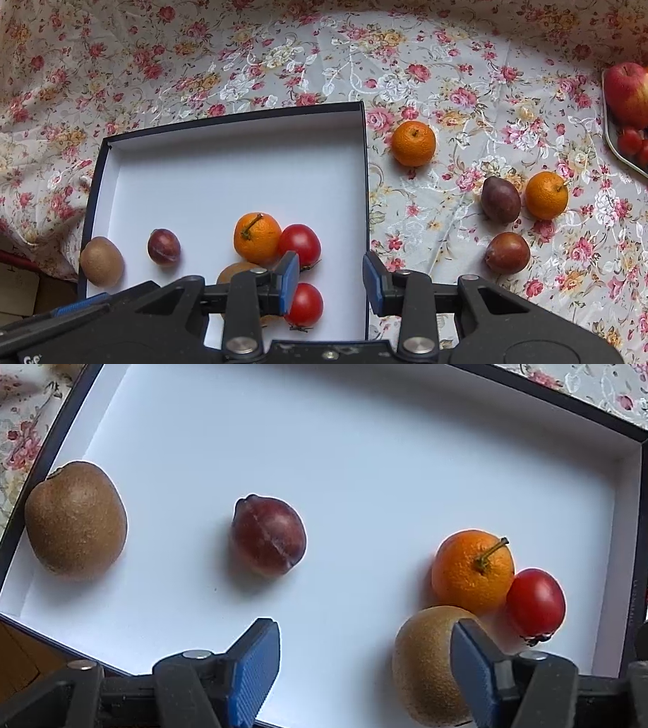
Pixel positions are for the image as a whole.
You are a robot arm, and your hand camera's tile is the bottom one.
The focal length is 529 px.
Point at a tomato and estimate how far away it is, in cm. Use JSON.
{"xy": [536, 602], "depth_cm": 26.1}
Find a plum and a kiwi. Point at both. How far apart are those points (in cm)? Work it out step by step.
Plum: at (268, 534), depth ≈ 24.4 cm
Kiwi: at (75, 518), depth ≈ 21.4 cm
Difference in the image plane ≈ 8.7 cm
Depth difference = 24.4 - 21.4 = 3.0 cm
Straight-line distance = √(difference in the image plane² + depth difference²) = √(8.7² + 3.0²) = 9.2 cm
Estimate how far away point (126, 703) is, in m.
0.088
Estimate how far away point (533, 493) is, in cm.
30.9
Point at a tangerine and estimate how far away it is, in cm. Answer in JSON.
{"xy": [471, 572], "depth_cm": 25.4}
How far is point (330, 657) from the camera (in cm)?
25.8
